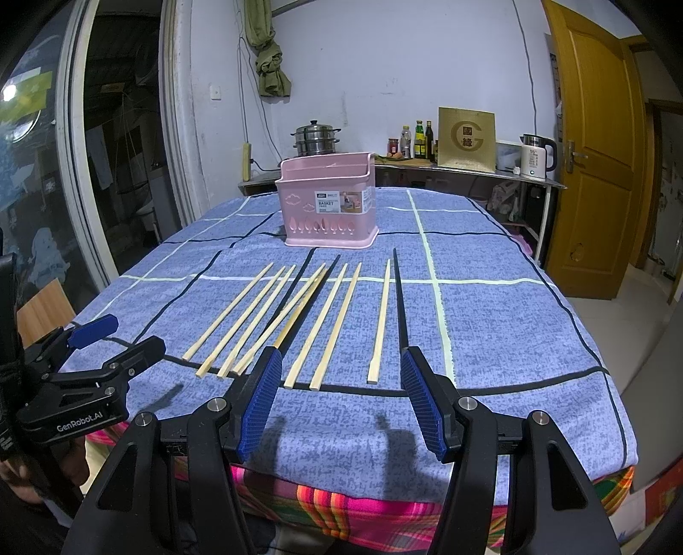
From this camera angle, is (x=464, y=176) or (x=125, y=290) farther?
(x=464, y=176)

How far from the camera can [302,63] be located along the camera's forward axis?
4.356 feet

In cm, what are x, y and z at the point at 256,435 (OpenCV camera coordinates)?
(-2.8, 5.0, 7.5)

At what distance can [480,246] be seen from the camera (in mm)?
362

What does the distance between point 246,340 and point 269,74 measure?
1898 millimetres

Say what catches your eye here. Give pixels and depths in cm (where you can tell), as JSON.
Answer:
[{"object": "glass door", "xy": [39, 164]}, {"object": "gold box", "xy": [465, 139], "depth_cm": 100.5}, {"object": "pink plastic basket", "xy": [328, 205], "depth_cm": 37.6}, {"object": "blue checked tablecloth", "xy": [512, 333], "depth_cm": 20.8}, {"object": "white kettle", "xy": [534, 158], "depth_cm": 91.6}, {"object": "wooden door", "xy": [598, 171]}]

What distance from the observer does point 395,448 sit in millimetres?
121

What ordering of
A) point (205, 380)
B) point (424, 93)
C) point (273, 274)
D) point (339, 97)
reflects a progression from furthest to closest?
1. point (339, 97)
2. point (424, 93)
3. point (273, 274)
4. point (205, 380)

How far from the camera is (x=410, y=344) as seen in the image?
0.705 feet

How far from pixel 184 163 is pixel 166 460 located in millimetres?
1451

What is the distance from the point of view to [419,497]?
105 mm

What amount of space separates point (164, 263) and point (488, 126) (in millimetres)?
1361

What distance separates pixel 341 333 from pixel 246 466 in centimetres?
14.6

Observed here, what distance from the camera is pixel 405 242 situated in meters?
0.388

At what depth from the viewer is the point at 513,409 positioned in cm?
14.2

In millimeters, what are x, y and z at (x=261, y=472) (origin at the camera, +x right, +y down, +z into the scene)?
(-45, 106, 118)

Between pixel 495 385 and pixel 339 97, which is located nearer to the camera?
pixel 495 385

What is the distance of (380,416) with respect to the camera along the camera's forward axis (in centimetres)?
16.0
